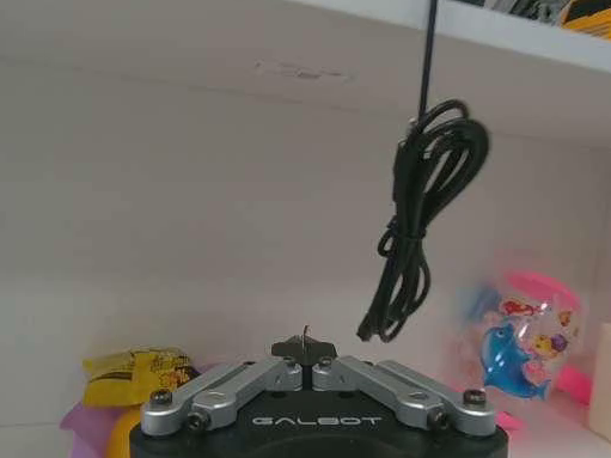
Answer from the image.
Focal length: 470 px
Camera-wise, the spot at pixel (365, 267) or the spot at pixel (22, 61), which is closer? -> spot at pixel (22, 61)
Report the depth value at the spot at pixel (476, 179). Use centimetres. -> 55.6
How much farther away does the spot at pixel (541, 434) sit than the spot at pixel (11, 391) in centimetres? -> 10.7
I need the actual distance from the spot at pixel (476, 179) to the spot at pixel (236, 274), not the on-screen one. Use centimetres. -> 30.1
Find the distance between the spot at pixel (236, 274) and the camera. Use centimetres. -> 46.8
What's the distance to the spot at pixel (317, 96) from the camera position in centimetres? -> 42.7
